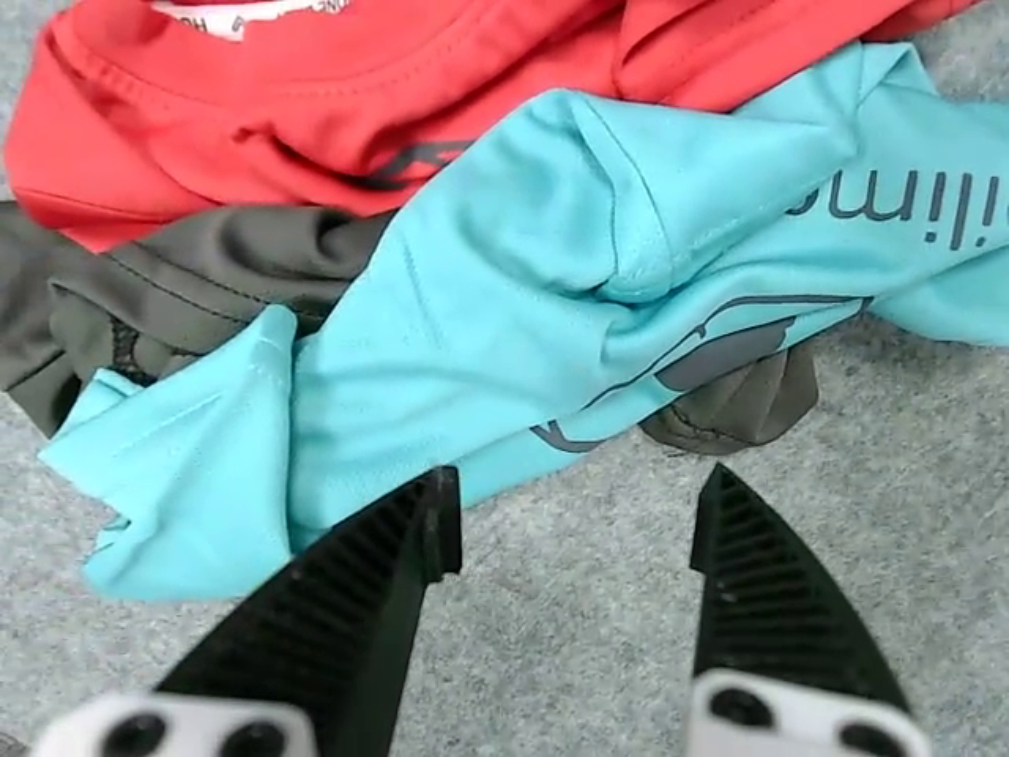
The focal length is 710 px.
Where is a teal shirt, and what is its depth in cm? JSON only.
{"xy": [610, 253], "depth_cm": 16.9}
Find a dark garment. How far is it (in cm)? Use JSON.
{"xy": [155, 303], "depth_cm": 16.8}
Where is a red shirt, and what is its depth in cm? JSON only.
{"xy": [152, 122], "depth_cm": 17.7}
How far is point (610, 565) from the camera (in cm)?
25.6
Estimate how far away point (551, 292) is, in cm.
16.7
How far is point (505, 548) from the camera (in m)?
0.254
